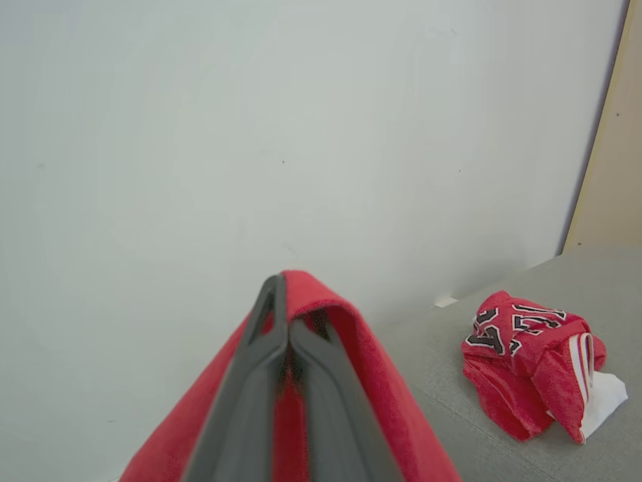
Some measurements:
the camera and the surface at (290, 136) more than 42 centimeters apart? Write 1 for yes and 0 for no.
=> 1
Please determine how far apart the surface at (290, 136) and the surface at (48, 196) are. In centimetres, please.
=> roughly 38.0 centimeters
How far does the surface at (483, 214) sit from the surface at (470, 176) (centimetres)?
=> roughly 16.2 centimeters
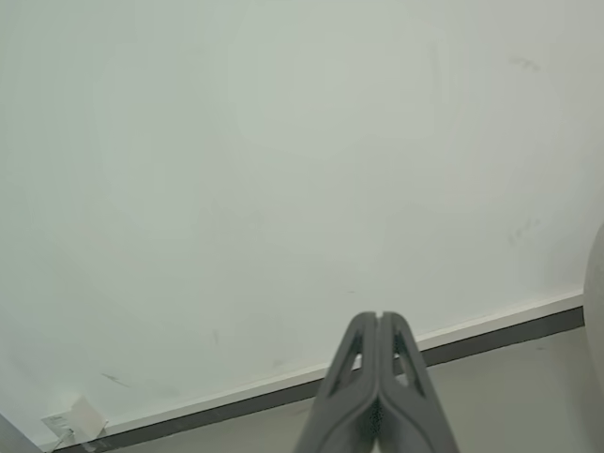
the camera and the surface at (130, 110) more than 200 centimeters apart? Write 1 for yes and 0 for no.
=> 0
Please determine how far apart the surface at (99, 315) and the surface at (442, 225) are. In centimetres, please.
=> roughly 64.3 centimeters
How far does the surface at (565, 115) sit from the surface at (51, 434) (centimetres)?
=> roughly 120.4 centimeters
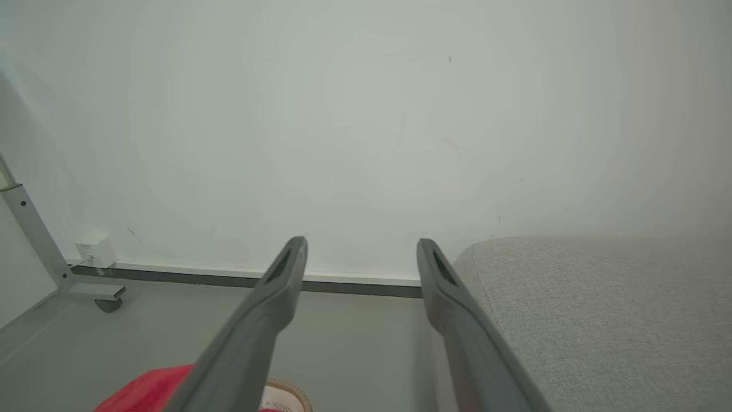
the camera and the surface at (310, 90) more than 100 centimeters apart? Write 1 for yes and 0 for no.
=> 0
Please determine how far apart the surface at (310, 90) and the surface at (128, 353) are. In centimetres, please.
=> roughly 76.8 centimeters
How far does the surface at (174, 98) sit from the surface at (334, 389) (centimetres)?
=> roughly 73.5 centimeters
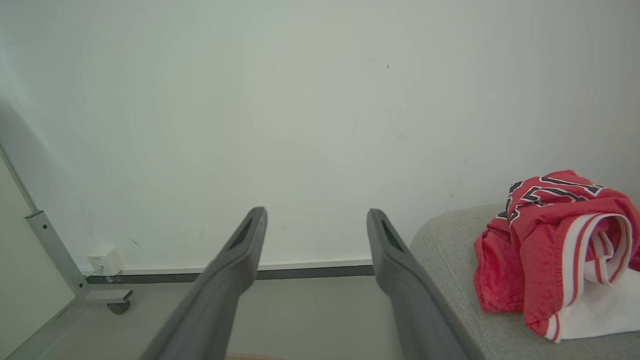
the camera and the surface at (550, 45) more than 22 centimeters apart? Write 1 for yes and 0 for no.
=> 1
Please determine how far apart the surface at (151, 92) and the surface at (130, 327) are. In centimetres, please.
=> roughly 70.3 centimeters
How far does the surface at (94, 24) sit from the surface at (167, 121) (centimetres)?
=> roughly 28.0 centimeters
